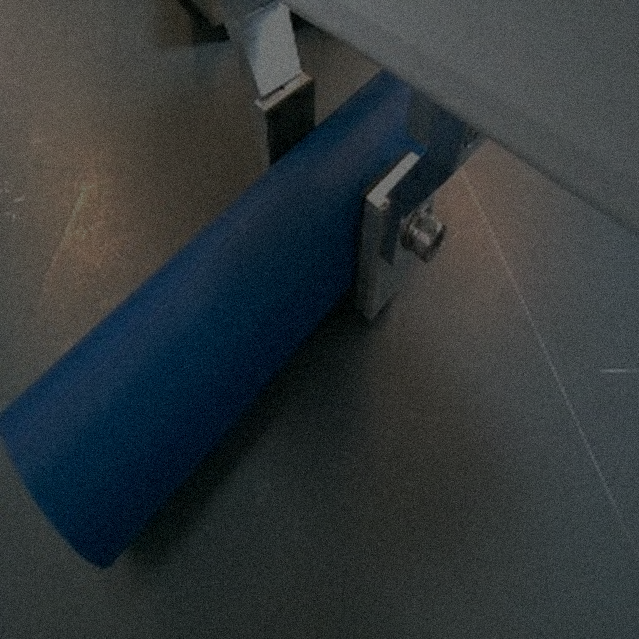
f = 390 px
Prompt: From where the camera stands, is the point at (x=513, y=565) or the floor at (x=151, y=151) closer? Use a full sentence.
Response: Out of the point at (x=513, y=565) and the floor at (x=151, y=151), closest to the camera is the point at (x=513, y=565).

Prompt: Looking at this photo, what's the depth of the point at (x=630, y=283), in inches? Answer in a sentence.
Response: The distance between the camera and the point at (x=630, y=283) comes out to 6.0in.

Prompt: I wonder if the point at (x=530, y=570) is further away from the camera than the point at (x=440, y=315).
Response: No.

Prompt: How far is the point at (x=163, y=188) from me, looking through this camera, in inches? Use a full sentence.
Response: The distance from the camera to the point at (x=163, y=188) is 6.6in.

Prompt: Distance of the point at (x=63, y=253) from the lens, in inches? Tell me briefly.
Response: Measured from the camera, the point at (x=63, y=253) is 6.1in away.

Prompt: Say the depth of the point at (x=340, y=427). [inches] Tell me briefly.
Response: The point at (x=340, y=427) is at a depth of 5.0in.

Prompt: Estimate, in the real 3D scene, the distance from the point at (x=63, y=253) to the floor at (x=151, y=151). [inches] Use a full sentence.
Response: The straight-line distance between the point at (x=63, y=253) and the floor at (x=151, y=151) is 2.0in.

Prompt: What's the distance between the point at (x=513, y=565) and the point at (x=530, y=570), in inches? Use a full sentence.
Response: Measured in 3D, the distance from the point at (x=513, y=565) to the point at (x=530, y=570) is 0.2in.

